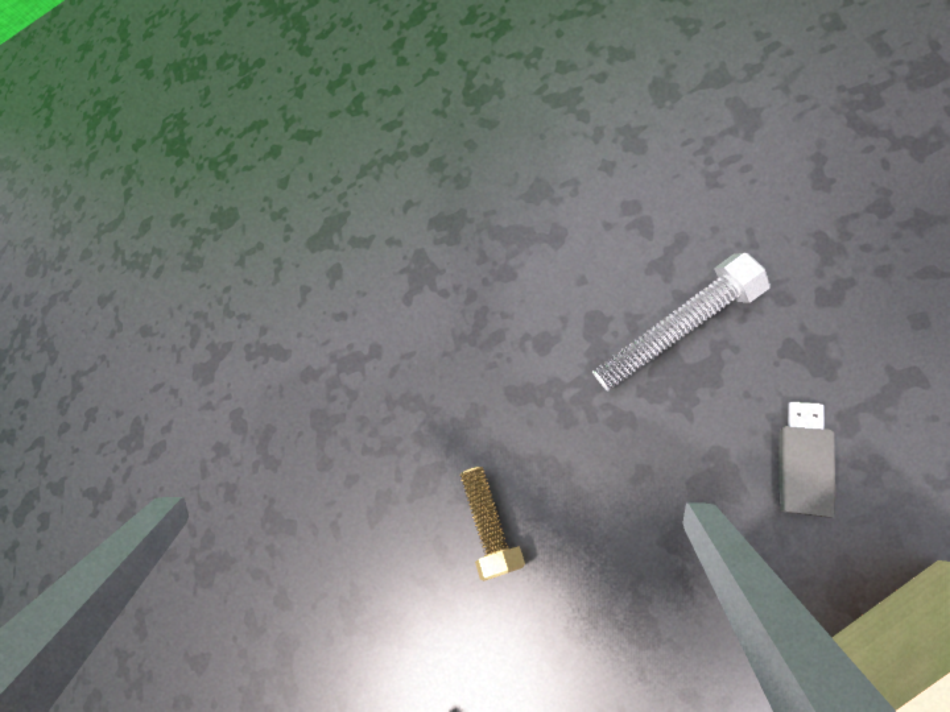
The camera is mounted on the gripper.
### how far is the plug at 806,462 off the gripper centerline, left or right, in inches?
right: 3.7 in

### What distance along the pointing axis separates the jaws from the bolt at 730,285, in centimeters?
5.7 cm

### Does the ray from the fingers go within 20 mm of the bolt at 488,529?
no

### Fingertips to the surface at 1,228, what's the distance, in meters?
0.341 m

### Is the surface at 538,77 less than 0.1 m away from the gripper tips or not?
no

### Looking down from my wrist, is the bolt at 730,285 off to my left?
no

